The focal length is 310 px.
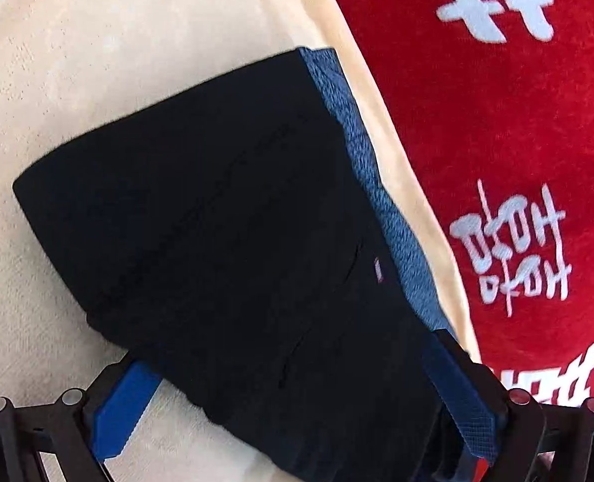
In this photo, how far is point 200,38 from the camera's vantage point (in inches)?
5.31

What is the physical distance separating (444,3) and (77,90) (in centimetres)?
28.1

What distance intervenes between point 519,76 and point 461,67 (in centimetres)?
6.1

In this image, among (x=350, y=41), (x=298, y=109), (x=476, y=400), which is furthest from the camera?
(x=350, y=41)

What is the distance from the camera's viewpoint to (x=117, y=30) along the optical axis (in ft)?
0.331

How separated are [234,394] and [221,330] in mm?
28

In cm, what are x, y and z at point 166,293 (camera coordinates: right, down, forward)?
(-4.6, 1.8, 10.0)

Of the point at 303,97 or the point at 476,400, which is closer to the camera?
the point at 476,400

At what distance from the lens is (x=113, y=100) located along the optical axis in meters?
0.104

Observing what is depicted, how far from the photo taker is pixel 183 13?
12.6cm

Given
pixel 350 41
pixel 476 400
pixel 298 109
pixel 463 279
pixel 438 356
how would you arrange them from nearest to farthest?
1. pixel 476 400
2. pixel 438 356
3. pixel 298 109
4. pixel 350 41
5. pixel 463 279

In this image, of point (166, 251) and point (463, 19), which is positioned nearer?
point (166, 251)

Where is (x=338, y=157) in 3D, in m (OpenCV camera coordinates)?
(0.023, -0.046, 0.166)

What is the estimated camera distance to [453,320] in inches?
13.57

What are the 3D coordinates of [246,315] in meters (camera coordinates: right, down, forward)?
(-0.020, 0.030, 0.122)

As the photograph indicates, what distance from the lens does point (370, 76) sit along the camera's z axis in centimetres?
24.8

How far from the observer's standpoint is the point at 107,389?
0.067 metres

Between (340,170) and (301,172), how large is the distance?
29mm

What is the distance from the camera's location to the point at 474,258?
32.0 centimetres

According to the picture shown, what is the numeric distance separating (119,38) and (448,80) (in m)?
0.259

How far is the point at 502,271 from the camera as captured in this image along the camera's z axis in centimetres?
31.6

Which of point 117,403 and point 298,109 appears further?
point 298,109

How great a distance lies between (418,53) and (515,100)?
0.104m
